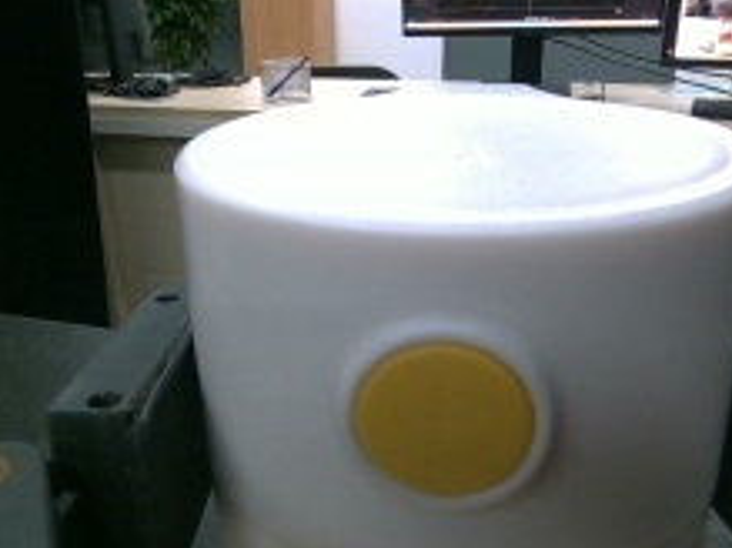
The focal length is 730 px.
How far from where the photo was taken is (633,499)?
0.216 feet

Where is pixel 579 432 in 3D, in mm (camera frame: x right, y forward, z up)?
(18, 61, -13)

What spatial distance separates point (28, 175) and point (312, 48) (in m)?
3.211

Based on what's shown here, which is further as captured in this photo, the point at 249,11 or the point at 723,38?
the point at 249,11

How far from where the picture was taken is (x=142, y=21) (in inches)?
82.35

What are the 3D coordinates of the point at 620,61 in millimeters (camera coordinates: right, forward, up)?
(613, 1735, 511)

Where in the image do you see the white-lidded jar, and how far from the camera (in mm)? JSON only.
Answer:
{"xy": [472, 369], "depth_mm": 58}

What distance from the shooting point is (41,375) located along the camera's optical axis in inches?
27.81

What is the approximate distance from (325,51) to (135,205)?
2966 mm

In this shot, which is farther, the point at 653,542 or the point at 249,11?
the point at 249,11

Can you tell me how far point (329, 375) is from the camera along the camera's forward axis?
6.2 cm

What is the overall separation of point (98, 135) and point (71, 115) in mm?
379

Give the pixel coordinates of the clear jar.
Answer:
[476, 436]

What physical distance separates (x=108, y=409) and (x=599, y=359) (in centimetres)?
4.5

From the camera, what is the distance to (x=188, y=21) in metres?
4.393

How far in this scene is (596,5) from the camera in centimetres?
161.3

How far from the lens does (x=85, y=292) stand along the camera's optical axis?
1450mm

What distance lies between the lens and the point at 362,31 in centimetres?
451.2

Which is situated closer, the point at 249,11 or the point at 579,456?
the point at 579,456
